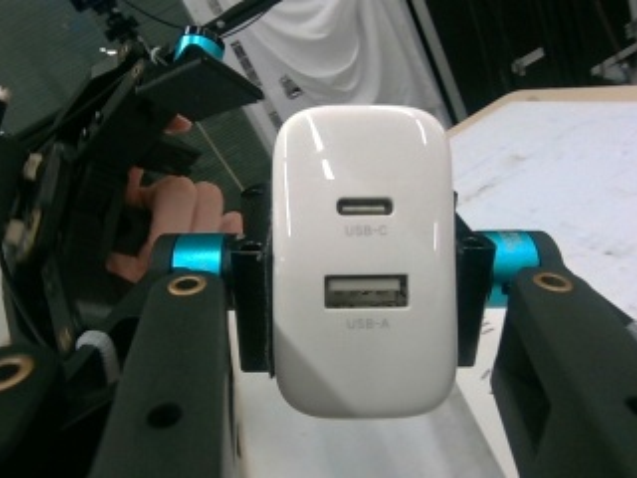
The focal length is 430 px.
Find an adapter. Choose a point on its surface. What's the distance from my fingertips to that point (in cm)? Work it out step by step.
Where the fingertips would meet: pixel (344, 263), depth ≈ 11.2 cm
Adapter: pixel (365, 301), depth ≈ 8.2 cm
Forward = object depth - fingertip depth = 8.2 - 11.2 = -3.0 cm
Right of the fingertips ≈ 0.2 cm
Down from the fingertips ≈ 0.5 cm
Total distance = √(forward² + right² + down²) = √((-3.0)² + 0.2² + 0.5²) = 3.0 cm
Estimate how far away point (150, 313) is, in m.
0.068
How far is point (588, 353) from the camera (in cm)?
5.9
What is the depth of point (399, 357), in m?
0.081
